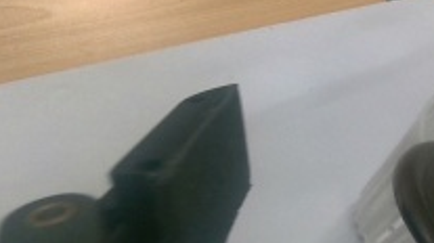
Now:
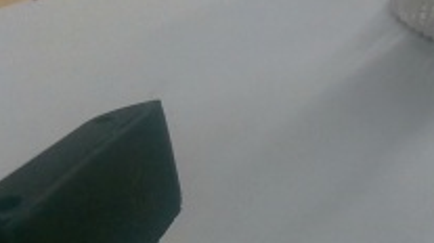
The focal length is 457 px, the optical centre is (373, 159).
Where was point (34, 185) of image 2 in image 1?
on the gripper
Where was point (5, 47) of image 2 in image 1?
out of view
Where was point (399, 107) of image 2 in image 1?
out of view
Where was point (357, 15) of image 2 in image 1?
[313, 222]
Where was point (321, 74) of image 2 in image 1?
out of view
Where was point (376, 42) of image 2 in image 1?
out of view
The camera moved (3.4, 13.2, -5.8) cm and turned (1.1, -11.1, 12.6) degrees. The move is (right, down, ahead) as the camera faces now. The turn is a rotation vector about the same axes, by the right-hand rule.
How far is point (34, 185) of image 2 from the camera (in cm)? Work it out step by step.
Match in image 1: it moves with the camera, so can't triangulate
Estimated depth ~ 5.9 cm
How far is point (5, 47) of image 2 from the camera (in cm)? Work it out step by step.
Match in image 1: out of view, so can't triangulate
Estimated depth ~ 25.7 cm
